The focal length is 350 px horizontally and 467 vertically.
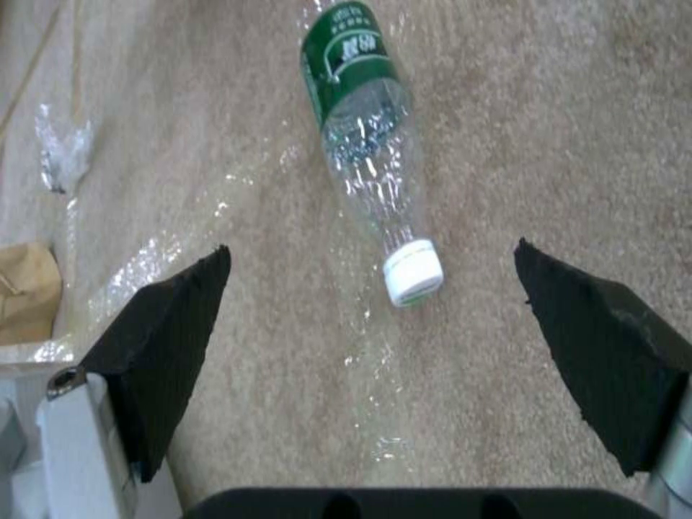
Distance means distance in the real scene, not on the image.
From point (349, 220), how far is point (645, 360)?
21.4 centimetres

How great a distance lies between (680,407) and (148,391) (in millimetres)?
112

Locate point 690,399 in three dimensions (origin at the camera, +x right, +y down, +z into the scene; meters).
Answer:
(0.067, 0.021, 0.068)

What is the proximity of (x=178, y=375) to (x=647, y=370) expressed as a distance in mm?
110

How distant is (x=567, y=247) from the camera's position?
18.7 centimetres

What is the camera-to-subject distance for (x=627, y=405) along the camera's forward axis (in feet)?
0.258

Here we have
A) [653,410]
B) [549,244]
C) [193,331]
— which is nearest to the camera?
[653,410]

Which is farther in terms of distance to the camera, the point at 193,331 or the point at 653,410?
the point at 193,331

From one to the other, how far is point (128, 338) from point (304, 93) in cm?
26.0

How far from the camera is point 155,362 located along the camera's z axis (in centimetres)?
8.4

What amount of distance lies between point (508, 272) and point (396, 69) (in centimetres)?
12.2

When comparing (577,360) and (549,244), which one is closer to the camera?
(577,360)

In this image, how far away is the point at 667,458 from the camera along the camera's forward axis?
71 mm

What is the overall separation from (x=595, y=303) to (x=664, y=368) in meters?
0.019

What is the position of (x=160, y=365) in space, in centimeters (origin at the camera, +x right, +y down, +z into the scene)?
(-4.5, 2.0, 8.6)

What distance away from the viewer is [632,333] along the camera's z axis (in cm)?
7.7

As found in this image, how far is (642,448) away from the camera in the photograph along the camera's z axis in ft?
0.247

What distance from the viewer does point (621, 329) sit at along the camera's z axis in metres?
0.079

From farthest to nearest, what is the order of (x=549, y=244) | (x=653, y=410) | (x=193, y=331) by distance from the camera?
(x=549, y=244) → (x=193, y=331) → (x=653, y=410)

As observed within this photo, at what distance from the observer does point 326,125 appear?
232 mm

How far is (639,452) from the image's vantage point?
0.250ft

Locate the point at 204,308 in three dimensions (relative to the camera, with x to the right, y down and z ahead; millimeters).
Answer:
(-43, 12, 109)
